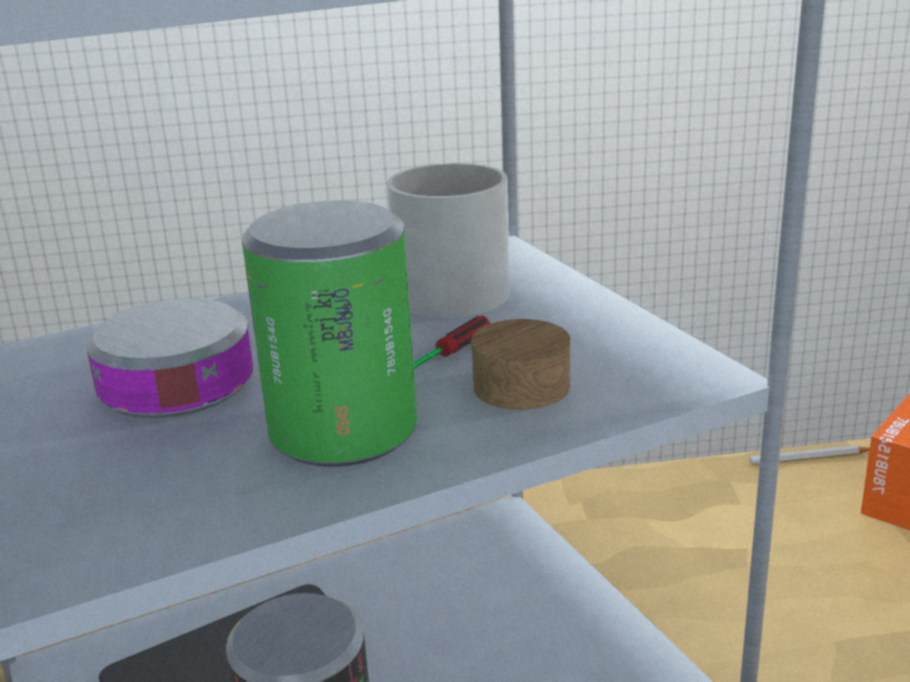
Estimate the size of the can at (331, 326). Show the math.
Physical span: about 12.5 cm
Edges: (319, 202), (346, 465)
Span in the image = sqrt((346 - 319)^2 + (465 - 202)^2) = 264 px
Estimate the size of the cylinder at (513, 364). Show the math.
Physical span: about 5.0 cm
Edges: (472, 364), (570, 364)
Span in the image = 570 - 472 = 98 px
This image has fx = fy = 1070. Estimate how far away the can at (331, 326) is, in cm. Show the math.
Distance from the camera = focal length * physical span / span in the image = 1070 * 12.5 / 264 = 50.7 cm
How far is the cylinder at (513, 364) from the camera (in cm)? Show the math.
Distance from the camera = focal length * physical span / span in the image = 1070 * 5.0 / 98 = 54.6 cm
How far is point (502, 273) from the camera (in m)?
0.66
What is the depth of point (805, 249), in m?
1.17
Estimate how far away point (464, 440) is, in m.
0.52
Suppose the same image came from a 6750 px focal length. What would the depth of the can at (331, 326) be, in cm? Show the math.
Distance from the camera = focal length * physical span / span in the image = 6750 * 12.5 / 264 = 319.6 cm
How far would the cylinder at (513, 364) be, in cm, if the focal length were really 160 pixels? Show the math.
Distance from the camera = focal length * physical span / span in the image = 160 * 5.0 / 98 = 8.2 cm
